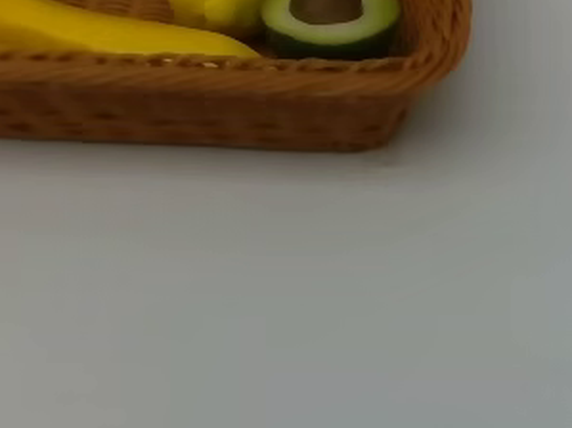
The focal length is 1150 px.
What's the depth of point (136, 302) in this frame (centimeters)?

49.7 cm.

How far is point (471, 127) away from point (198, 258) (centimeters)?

15.3 cm.

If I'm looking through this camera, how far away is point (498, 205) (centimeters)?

52.6 cm.

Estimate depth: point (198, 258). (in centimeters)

51.3 cm.

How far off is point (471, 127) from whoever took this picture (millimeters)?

565 mm.

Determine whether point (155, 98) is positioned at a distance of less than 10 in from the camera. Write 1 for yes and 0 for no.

0

